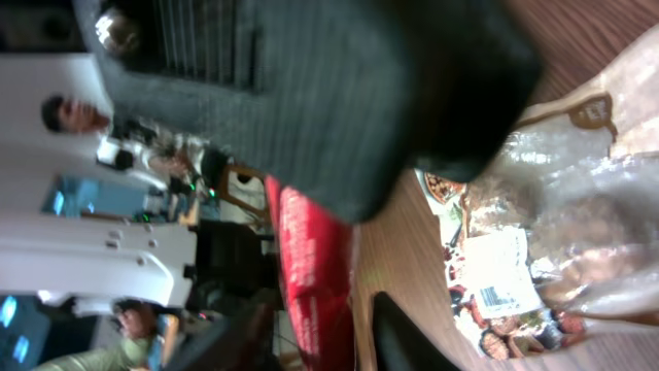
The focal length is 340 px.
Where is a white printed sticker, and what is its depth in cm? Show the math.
Pixel: (497, 277)
Edge pixels: (489, 234), (509, 314)
Size in pixels = √((509 − 489)² + (314 − 234)²) = 82 px
Actual size ≈ 4.6 cm
Distance from the camera = focal length × actual size ÷ size in pixels = 340 × 4.6 ÷ 82 = 19.1 cm
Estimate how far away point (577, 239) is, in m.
0.168
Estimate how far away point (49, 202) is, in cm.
370.1
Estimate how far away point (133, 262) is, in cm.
27.4
